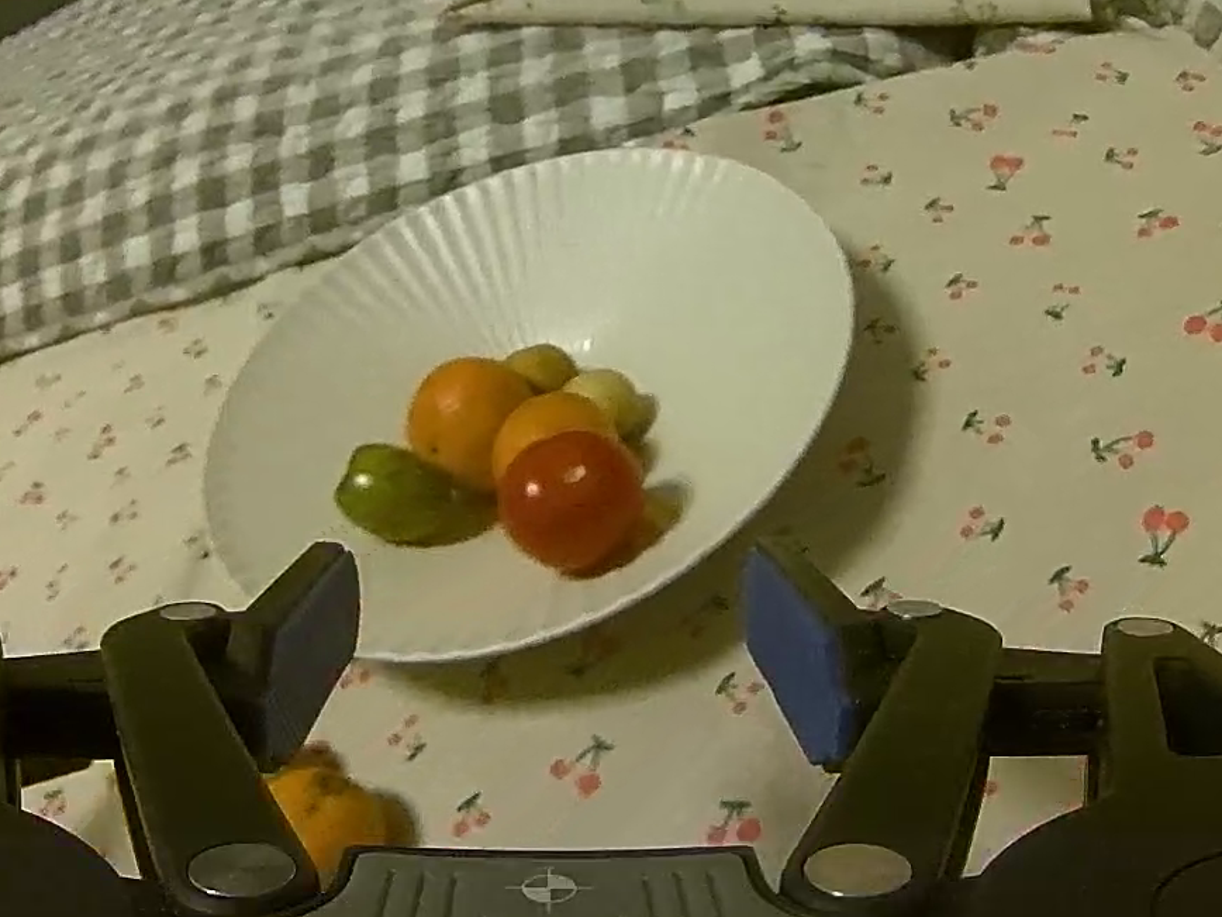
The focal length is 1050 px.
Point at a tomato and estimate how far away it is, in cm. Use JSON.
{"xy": [569, 496], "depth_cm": 25.5}
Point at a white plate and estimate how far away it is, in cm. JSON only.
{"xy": [672, 268], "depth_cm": 35.8}
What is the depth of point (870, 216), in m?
0.37
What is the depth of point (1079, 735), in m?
0.08
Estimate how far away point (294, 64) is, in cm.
54.4
